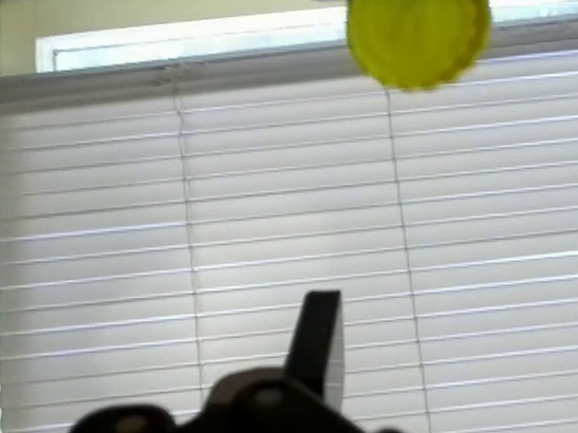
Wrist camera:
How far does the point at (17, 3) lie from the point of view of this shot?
Maybe 0.815 metres.

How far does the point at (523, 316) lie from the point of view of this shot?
Maybe 0.684 metres.

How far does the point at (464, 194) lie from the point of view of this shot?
Maybe 0.708 metres.

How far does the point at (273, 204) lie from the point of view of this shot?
Maybe 0.732 metres.

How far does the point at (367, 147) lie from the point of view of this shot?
Maybe 0.727 metres.

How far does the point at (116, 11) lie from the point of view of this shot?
Maybe 0.797 metres.

